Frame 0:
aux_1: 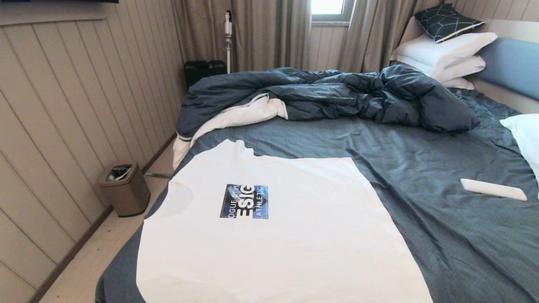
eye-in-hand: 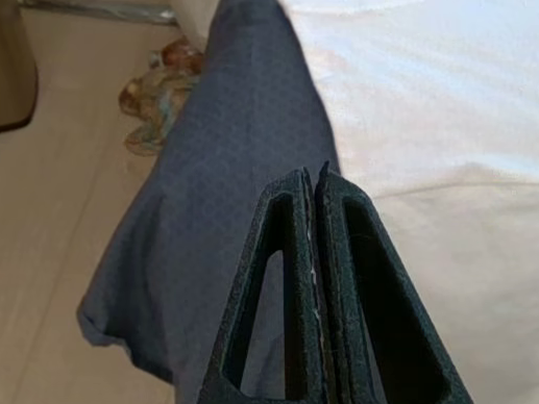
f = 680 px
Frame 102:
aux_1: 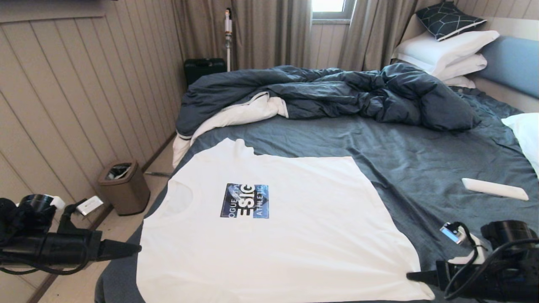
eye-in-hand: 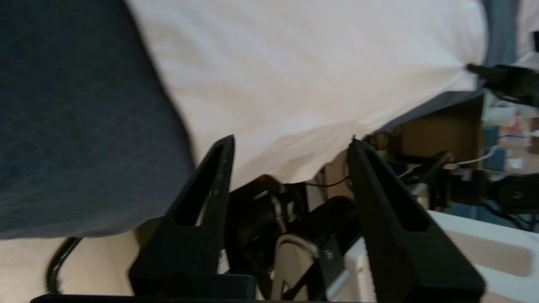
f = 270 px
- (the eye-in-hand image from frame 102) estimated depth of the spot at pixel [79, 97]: 12.2 cm
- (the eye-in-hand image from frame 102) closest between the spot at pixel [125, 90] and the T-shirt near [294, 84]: The spot at pixel [125, 90]
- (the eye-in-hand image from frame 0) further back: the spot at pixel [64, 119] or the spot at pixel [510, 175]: The spot at pixel [64, 119]
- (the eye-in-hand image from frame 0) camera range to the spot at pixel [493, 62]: 39.5 cm
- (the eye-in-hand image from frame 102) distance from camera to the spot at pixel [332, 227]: 50.8 cm
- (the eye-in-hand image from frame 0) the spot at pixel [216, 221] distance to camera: 39.5 cm
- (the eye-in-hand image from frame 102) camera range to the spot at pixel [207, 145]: 16.1 cm
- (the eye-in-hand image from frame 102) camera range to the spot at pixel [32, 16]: 10.6 cm
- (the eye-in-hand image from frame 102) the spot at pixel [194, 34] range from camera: 13.7 cm
